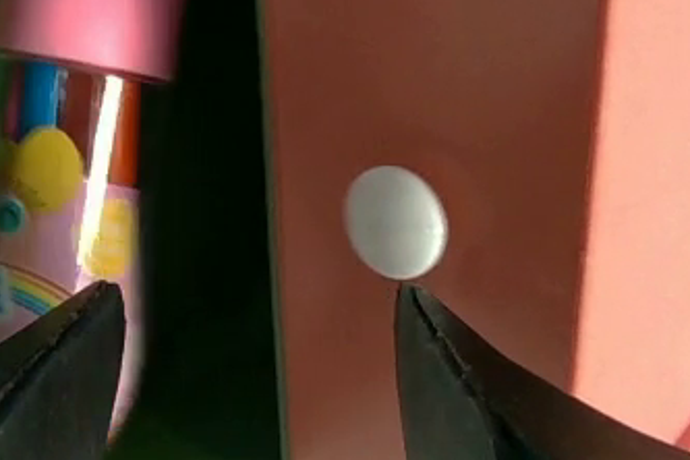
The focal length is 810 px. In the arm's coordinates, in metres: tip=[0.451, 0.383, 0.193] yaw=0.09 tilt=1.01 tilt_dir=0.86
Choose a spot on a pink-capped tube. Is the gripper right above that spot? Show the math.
Pink-capped tube: at (65, 160)
Where the gripper would land: (47, 230)
Gap right in the image ~ 0.006 m
Gap up in the image ~ 0.017 m
Image right, in the arm's axes = (cos(yaw), sin(yaw)) = (cos(0.09), sin(0.09)) = (0.996, 0.090)
Image up, in the arm's axes = (-sin(yaw), cos(yaw)) = (-0.090, 0.996)
Move = gap right * image right + gap up * image up = 0.006 * (0.996, 0.090) + 0.017 * (-0.090, 0.996) = (0.004, 0.017) m
Target = tip + move = (0.451, 0.383) + (0.004, 0.017) = (0.455, 0.400) m
Distance to move = sqrt(0.004**2 + 0.017**2) = 0.017 m
Lined up (within 0.02 m)? 0.017 < 0.02, so yes
